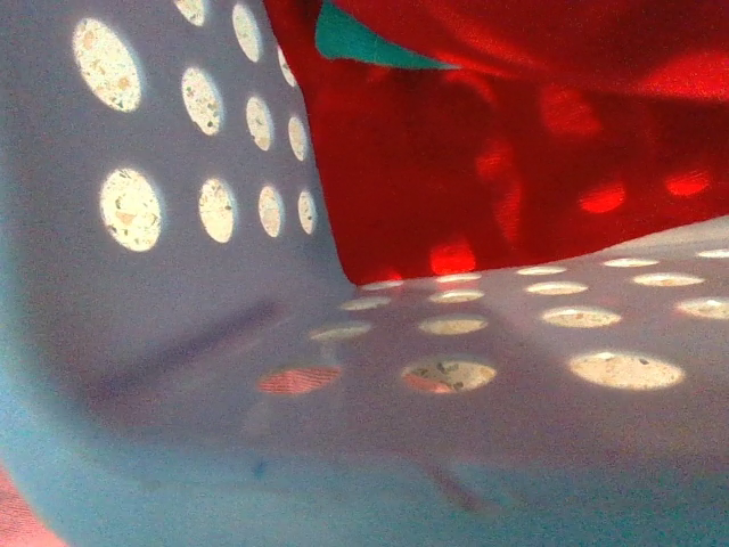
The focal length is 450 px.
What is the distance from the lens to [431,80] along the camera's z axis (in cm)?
8.7

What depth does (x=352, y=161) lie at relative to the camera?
90 millimetres

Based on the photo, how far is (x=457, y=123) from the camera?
8.7 cm

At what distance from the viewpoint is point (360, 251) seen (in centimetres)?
9.1

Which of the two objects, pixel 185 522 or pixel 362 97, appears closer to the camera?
pixel 185 522

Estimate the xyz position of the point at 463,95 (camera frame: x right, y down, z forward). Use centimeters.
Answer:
(1.9, -3.5, 8.6)

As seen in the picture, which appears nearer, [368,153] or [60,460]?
[60,460]

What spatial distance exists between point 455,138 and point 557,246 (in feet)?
0.095

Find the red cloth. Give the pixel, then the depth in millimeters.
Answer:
[456, 148], 87 millimeters

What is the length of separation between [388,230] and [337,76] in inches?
1.27

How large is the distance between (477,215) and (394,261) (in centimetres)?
1.9

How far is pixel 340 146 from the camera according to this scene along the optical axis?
90 millimetres

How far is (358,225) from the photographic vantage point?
3.58 inches

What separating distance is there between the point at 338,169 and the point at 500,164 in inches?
1.25

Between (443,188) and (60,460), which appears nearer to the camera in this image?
(60,460)

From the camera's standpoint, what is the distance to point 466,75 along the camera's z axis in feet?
0.281

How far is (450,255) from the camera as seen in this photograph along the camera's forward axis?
0.290 feet

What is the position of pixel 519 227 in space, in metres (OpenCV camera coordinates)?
(0.030, -0.010, 0.087)
